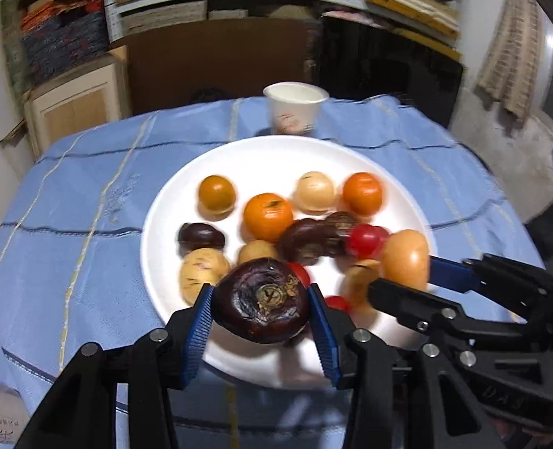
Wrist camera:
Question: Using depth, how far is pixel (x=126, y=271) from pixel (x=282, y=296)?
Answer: 6.3 in

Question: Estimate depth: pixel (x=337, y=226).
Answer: 7.9 in

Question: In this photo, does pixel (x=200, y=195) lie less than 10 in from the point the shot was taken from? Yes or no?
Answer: Yes

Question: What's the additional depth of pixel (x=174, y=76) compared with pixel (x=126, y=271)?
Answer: 26.5 in

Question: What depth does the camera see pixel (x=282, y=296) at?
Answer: 4.2 in

